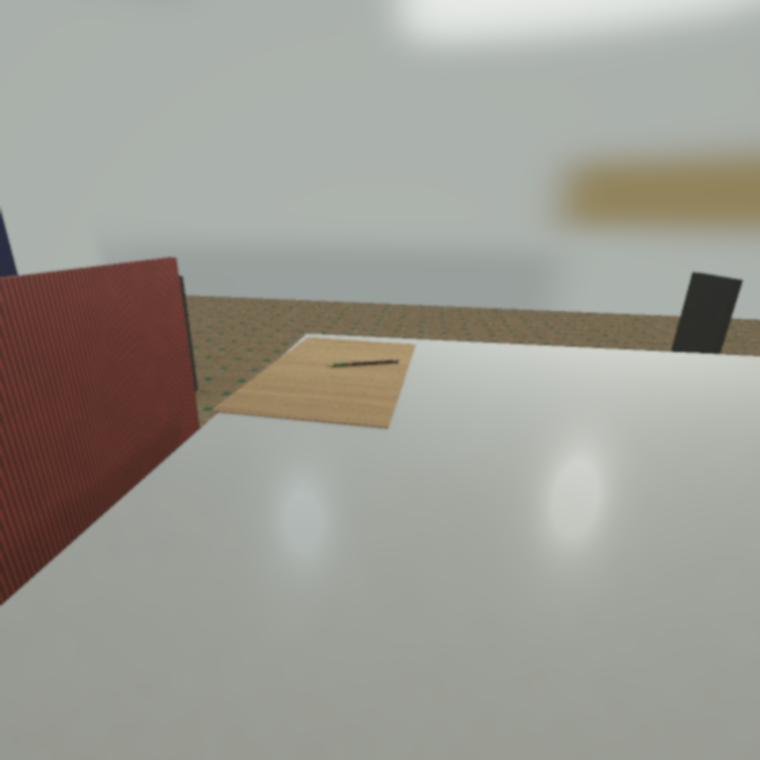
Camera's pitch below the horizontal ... 20°
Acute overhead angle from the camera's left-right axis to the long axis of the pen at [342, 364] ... 16°
